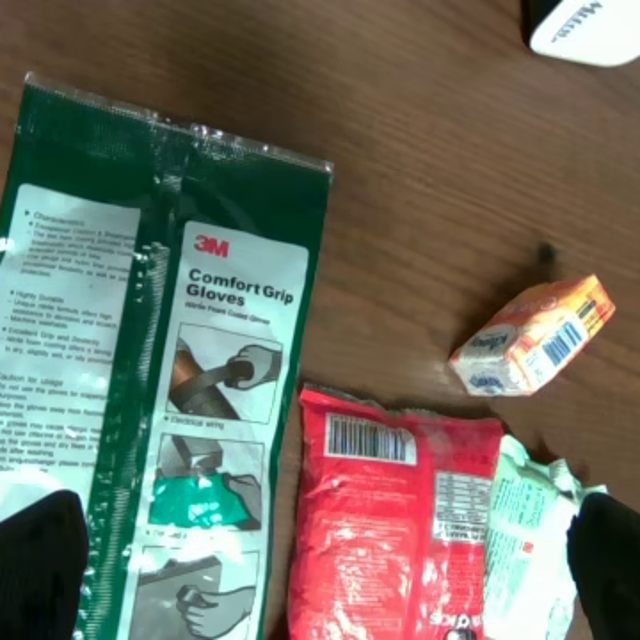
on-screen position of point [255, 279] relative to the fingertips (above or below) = above
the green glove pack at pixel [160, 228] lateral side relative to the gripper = left
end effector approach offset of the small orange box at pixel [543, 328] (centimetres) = 18.0
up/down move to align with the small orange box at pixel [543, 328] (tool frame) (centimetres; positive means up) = -5.4
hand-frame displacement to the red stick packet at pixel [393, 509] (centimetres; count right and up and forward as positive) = [+3.2, -12.0, +12.8]
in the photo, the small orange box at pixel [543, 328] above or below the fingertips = above
